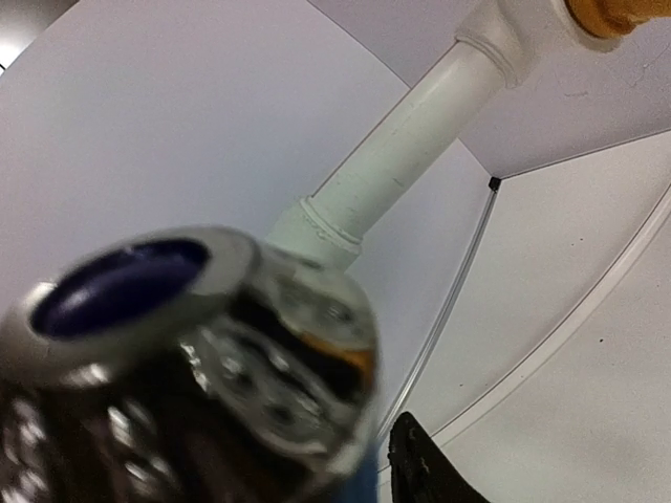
the spot at pixel (49, 108) depth value: 433 millimetres
the spot at pixel (515, 280) distance from viewpoint: 540 millimetres
the spot at pixel (610, 237) or the spot at pixel (377, 52) farther away: the spot at pixel (377, 52)
measured depth of the spot at pixel (466, 169): 760 millimetres
the spot at pixel (485, 314) observed depth: 552 millimetres
camera range to the spot at pixel (98, 102): 468 millimetres
